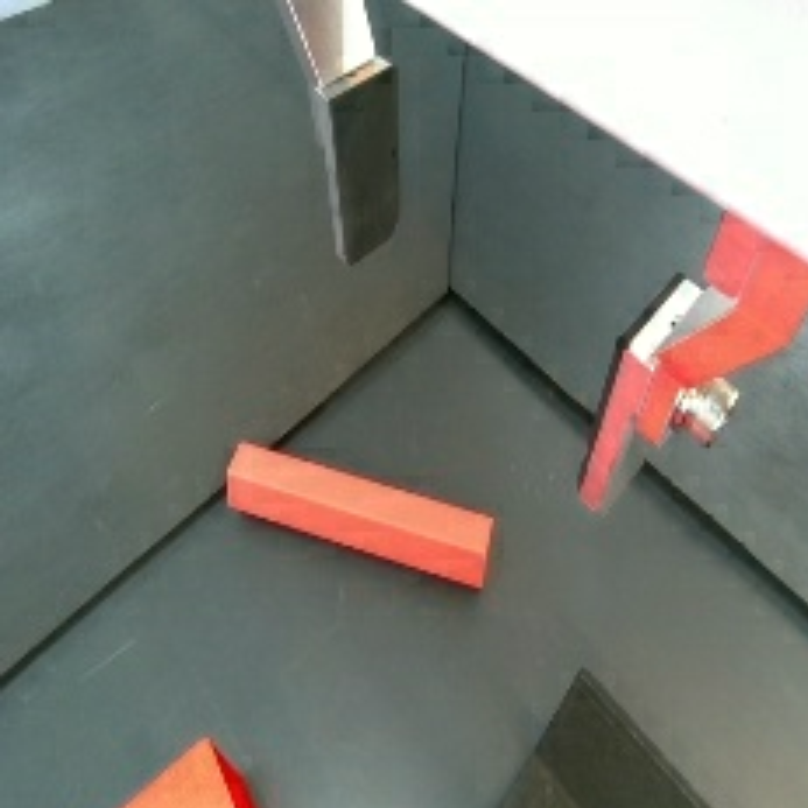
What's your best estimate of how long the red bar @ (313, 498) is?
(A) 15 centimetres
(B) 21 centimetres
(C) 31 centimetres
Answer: (A) 15 centimetres
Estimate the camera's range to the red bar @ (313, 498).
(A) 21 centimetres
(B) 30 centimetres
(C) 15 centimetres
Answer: (B) 30 centimetres
